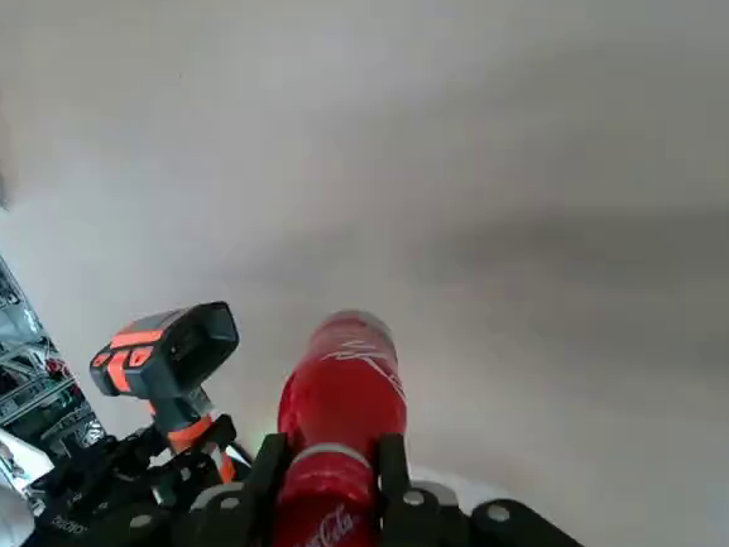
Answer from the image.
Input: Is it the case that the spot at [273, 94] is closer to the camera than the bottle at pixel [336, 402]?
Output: No
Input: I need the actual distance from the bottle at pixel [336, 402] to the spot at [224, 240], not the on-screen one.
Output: About 52.8 centimeters
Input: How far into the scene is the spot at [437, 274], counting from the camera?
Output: About 50.1 centimeters
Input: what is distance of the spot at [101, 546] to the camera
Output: About 9.4 centimeters
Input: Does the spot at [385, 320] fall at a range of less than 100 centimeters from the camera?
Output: Yes
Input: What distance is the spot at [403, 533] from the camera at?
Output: About 9.2 centimeters
